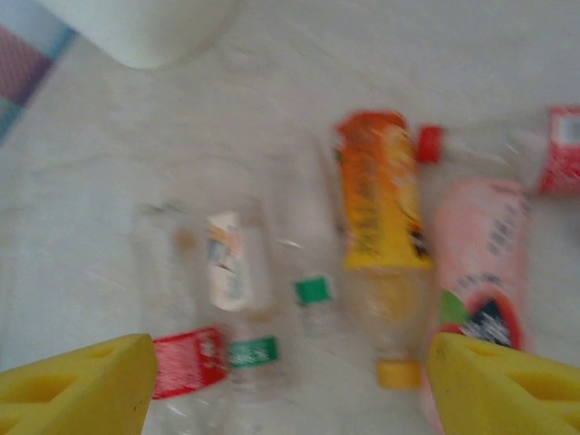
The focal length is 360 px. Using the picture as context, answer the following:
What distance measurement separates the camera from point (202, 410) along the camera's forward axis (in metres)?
0.312

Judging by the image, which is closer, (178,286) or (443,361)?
(443,361)

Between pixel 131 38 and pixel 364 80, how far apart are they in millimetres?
255

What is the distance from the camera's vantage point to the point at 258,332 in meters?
0.272

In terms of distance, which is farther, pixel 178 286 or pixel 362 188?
pixel 178 286

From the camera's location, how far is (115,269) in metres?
0.384

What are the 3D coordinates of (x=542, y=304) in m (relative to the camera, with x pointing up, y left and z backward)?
(-0.062, -0.188, -0.258)

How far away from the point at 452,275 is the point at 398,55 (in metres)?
0.225

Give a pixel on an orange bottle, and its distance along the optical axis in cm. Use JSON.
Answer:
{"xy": [376, 198], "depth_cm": 25.5}

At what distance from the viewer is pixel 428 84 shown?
326mm

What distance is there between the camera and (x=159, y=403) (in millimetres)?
282

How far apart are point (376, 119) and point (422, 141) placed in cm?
4.0

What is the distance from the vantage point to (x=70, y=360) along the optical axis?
2.94 inches

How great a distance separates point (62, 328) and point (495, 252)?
0.422m

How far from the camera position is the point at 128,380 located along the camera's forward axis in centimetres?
7.9

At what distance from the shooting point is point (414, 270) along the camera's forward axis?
0.797 ft

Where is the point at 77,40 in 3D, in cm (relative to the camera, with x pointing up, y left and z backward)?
(25.5, 29.7, -50.3)

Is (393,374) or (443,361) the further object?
(393,374)
